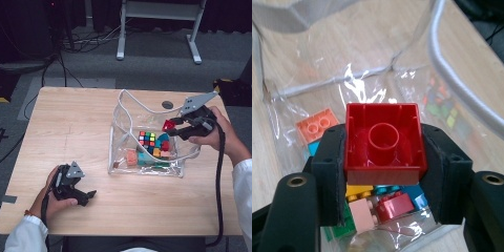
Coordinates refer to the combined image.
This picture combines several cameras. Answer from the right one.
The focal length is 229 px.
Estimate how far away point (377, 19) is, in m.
0.41
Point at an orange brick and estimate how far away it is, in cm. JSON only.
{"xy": [316, 126], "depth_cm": 27.8}
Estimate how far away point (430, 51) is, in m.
0.13
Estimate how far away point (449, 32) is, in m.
0.42
